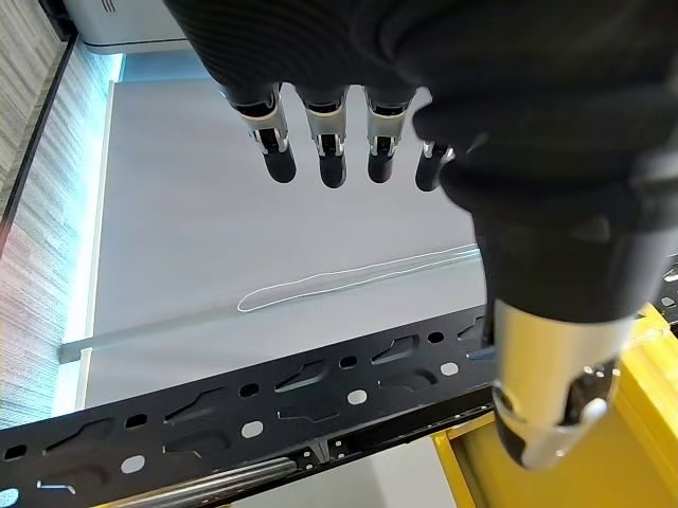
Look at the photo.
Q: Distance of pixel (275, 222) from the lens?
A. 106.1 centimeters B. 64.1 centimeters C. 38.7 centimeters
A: A
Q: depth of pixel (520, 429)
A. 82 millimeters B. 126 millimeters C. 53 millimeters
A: A
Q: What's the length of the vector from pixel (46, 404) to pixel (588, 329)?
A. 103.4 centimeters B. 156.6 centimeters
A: A
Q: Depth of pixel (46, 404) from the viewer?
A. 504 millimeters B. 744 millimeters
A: B
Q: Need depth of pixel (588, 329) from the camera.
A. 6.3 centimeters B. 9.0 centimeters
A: A
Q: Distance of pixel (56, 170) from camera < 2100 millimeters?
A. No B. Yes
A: B
